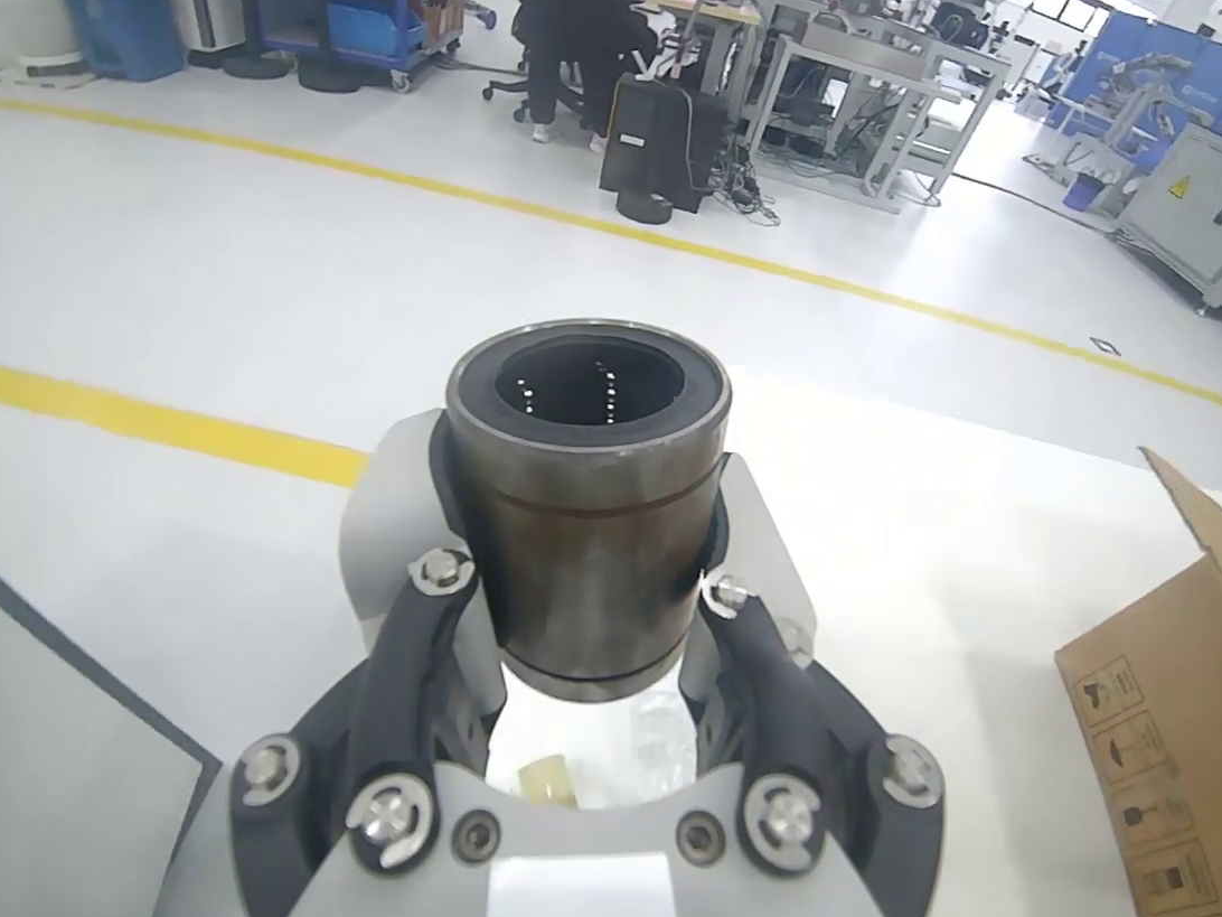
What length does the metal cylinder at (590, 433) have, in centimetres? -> 8.1 centimetres.
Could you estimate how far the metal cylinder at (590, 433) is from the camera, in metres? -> 0.085 metres.
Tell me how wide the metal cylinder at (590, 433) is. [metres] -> 0.046 metres.
